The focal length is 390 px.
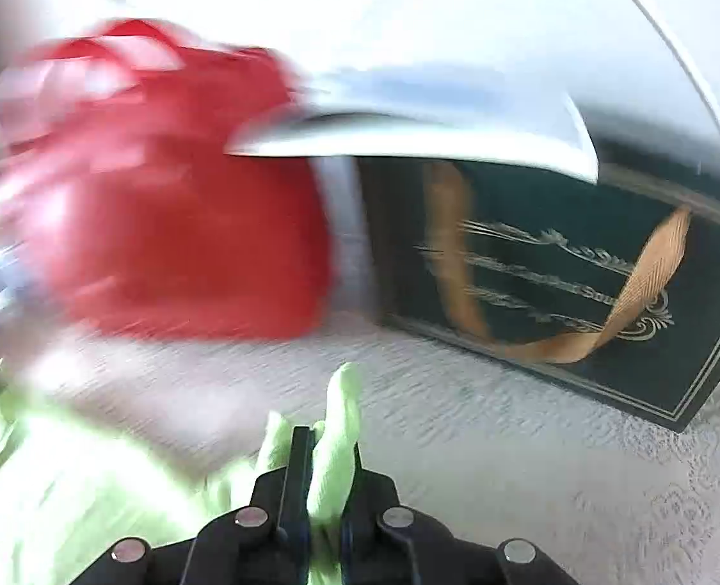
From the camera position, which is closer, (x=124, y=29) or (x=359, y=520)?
(x=359, y=520)

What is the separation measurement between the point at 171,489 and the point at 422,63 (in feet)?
1.647

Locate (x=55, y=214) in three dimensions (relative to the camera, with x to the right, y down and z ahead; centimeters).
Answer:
(-21.7, -6.4, 21.8)

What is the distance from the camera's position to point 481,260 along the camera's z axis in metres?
0.245

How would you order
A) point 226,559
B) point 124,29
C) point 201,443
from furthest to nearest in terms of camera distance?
point 201,443, point 124,29, point 226,559

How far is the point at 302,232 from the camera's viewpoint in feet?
0.874

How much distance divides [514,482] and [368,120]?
0.226 meters

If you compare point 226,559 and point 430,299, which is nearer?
point 226,559

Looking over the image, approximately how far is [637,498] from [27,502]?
1.602 feet

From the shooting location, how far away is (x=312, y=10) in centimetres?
40.1

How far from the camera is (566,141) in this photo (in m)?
0.148

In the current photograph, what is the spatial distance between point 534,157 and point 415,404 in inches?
7.39

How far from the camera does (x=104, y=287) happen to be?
0.865 ft

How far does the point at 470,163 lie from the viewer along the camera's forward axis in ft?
0.679

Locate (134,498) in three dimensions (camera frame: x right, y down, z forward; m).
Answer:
(-0.166, 0.151, 0.226)

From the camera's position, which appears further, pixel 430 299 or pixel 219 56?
pixel 430 299

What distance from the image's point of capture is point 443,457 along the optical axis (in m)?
0.236

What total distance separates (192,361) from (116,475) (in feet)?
0.409

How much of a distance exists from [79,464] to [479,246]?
36.0cm

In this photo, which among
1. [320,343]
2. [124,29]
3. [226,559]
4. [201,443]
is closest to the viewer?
[226,559]

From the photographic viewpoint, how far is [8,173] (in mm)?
207

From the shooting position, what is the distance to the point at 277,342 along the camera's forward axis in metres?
0.332

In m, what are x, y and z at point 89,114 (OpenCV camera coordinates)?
(-0.173, -0.125, 0.195)
